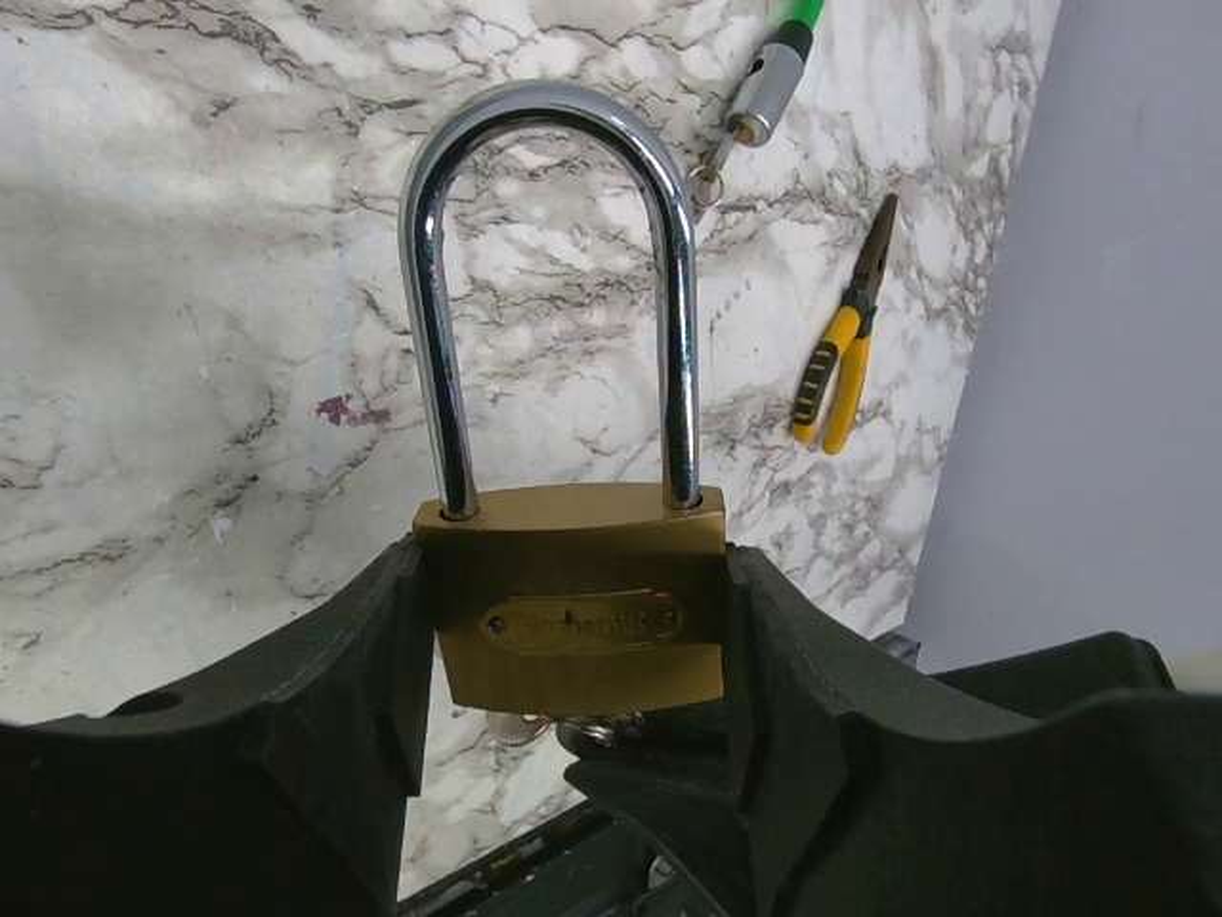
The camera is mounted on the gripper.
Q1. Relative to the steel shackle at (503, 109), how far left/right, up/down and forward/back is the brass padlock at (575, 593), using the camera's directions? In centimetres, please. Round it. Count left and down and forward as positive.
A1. [-1, +7, +3]

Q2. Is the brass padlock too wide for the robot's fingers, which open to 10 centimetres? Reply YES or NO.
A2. NO

